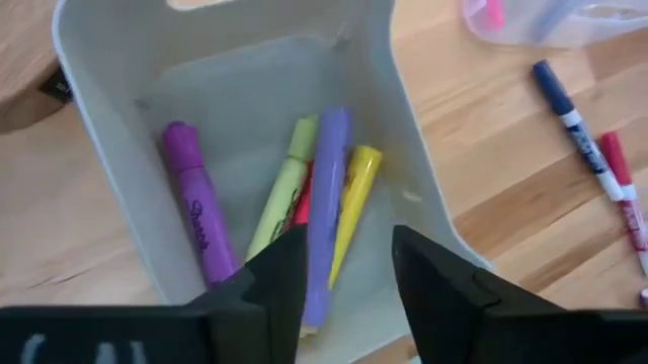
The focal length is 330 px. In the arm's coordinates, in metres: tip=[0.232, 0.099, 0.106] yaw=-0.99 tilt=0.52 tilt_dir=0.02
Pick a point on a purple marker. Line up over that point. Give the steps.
Purple marker: pixel (206, 216)
Where the gripper would land: (295, 229)
Error right in the picture ≈ -0.052 m
Error up in the picture ≈ 0.008 m
Picture right, in the arm's axes = (cos(yaw), sin(yaw)) = (cos(-0.99), sin(-0.99)) = (0.549, -0.836)
Picture up, in the arm's axes = (-sin(yaw), cos(yaw)) = (0.836, 0.549)
Move = error right × picture right + error up × picture up = -0.052 × (0.549, -0.836) + 0.008 × (0.836, 0.549) = (-0.022, 0.048) m
Target = tip + move = (0.232, 0.099) + (-0.022, 0.048) = (0.210, 0.147) m
Length of the move = √((-0.022)² + 0.048²) = 0.053 m
Lined up already (within 0.02 m)? 0.053 ≥ 0.02, so no
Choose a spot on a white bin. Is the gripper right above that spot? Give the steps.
White bin: pixel (235, 66)
Where the gripper would land: (295, 229)
Error right in the picture ≈ -0.039 m
Error up in the picture ≈ 0.097 m
Picture right, in the arm's axes = (cos(yaw), sin(yaw)) = (cos(-0.99), sin(-0.99)) = (0.549, -0.836)
Picture up, in the arm's axes = (-sin(yaw), cos(yaw)) = (0.836, 0.549)
Move = error right × picture right + error up × picture up = -0.039 × (0.549, -0.836) + 0.097 × (0.836, 0.549) = (0.060, 0.086) m
Target = tip + move = (0.232, 0.099) + (0.060, 0.086) = (0.292, 0.185) m
Length of the move = √(0.060² + 0.086²) = 0.105 m
Lined up (within 0.02 m)? 0.105 ≥ 0.02, so no
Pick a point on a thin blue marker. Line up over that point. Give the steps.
Thin blue marker: pixel (550, 85)
Where the gripper would land: (295, 229)
Error right in the picture ≈ 0.198 m
Error up in the picture ≈ 0.109 m
Picture right, in the arm's axes = (cos(yaw), sin(yaw)) = (cos(-0.99), sin(-0.99)) = (0.549, -0.836)
Picture up, in the arm's axes = (-sin(yaw), cos(yaw)) = (0.836, 0.549)
Move = error right × picture right + error up × picture up = 0.198 × (0.549, -0.836) + 0.109 × (0.836, 0.549) = (0.200, -0.106) m
Target = tip + move = (0.232, 0.099) + (0.200, -0.106) = (0.432, -0.007) m
Length of the move = √(0.200² + (-0.106)²) = 0.226 m
Lined up already (within 0.02 m)? 0.226 ≥ 0.02, so no
